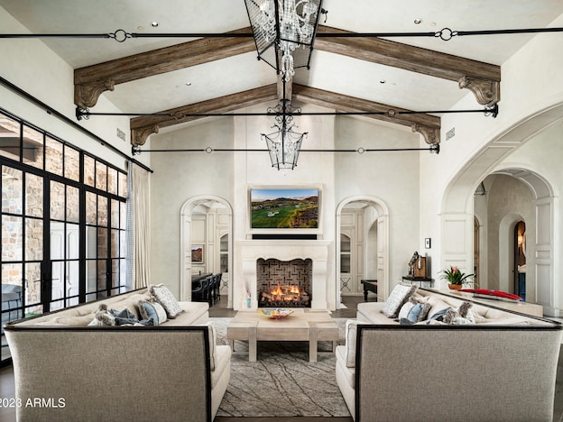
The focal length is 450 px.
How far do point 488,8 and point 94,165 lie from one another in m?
6.13

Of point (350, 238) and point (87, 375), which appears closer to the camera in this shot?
point (87, 375)

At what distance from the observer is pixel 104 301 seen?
5177 millimetres

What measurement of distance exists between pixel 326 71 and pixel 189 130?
375cm

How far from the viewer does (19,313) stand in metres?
5.16

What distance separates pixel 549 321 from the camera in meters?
3.51

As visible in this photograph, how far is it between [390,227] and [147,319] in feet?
21.7

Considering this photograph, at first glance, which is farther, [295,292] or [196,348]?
[295,292]

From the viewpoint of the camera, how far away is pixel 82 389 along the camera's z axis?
10.6 ft

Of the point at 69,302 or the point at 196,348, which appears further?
the point at 69,302

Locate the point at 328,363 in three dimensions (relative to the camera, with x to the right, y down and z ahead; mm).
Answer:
(557, 1796, 5224)

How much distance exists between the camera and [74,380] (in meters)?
3.24

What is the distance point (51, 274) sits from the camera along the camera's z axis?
5.89 metres

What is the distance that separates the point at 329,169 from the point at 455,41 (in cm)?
437

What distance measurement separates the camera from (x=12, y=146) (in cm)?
506

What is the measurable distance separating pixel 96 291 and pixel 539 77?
23.5 ft

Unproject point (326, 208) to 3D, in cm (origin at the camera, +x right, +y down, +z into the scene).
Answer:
(99, -5, 989)

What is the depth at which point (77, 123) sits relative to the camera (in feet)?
21.5

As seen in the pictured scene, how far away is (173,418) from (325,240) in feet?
22.6

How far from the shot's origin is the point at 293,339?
17.7ft

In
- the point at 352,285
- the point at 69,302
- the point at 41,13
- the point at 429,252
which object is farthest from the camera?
the point at 352,285

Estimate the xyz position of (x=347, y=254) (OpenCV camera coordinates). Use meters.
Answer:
(2.04, 1.34, 13.67)

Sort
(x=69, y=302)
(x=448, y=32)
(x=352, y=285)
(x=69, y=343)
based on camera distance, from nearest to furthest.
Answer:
(x=69, y=343)
(x=448, y=32)
(x=69, y=302)
(x=352, y=285)
